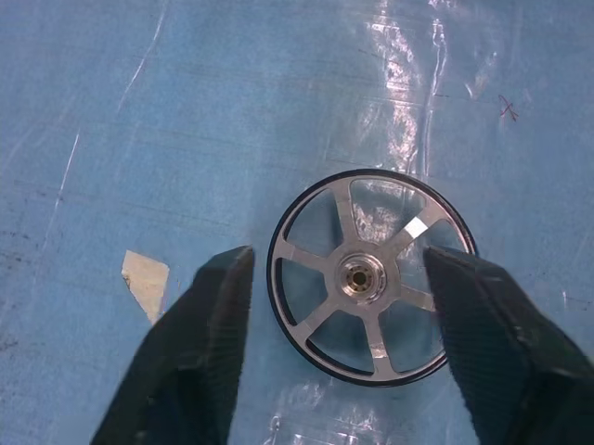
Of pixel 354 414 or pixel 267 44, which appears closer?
pixel 354 414

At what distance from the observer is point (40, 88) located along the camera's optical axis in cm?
19.9

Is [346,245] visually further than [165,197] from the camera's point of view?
No

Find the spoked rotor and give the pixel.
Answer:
[371, 276]

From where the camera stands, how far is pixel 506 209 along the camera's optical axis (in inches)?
6.52

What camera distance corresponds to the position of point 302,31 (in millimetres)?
185

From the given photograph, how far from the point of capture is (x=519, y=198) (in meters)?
0.165

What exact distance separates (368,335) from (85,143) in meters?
0.172

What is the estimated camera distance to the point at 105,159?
0.191m

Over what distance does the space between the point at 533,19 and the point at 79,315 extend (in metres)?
0.264

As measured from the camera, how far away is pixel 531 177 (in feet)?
0.544

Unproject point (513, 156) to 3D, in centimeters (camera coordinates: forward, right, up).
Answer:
(16.8, 9.9, 3.2)

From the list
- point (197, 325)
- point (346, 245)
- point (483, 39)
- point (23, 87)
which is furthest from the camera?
point (23, 87)

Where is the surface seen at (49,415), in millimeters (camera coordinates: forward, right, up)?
(181, -123, -95)

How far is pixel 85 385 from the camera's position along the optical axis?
0.180m

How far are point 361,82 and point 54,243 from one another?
17.7 centimetres

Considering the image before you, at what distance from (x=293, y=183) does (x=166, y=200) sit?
0.213ft

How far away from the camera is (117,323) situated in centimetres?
18.2
